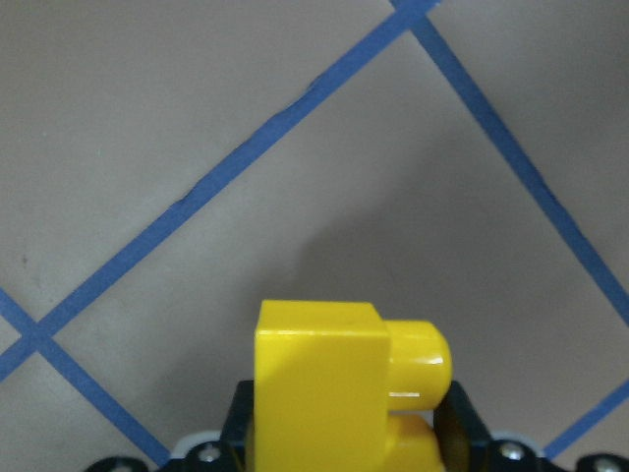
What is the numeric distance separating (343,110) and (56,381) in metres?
0.203

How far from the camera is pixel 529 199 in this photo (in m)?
0.244

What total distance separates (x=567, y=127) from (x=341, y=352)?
0.598 feet

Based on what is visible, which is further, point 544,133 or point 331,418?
point 544,133

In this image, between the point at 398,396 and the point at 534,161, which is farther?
the point at 534,161

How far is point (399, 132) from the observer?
0.232 metres

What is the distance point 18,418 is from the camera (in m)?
0.240

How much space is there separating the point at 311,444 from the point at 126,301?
0.458 feet

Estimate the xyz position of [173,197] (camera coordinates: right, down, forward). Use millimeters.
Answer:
(-74, -19, 229)

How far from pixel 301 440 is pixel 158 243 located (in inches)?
5.25

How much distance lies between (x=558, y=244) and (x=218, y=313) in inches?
7.33

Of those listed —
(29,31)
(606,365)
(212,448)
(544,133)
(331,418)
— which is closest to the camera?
(212,448)

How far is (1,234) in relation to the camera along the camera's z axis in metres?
0.224

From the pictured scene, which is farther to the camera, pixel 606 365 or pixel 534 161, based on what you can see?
pixel 606 365

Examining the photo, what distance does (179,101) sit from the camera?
8.73 inches

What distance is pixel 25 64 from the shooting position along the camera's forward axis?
21.4 centimetres

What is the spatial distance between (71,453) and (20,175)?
14.9 centimetres

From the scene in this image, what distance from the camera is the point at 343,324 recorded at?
0.469 ft

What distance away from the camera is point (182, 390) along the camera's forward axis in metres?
0.245

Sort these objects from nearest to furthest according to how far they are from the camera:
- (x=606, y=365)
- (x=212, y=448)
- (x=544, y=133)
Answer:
(x=212, y=448)
(x=544, y=133)
(x=606, y=365)

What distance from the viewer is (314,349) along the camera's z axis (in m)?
0.137

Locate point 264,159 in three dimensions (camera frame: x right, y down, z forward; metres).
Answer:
(-0.029, -0.037, 0.229)

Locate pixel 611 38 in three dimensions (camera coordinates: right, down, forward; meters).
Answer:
(0.147, -0.099, 0.232)
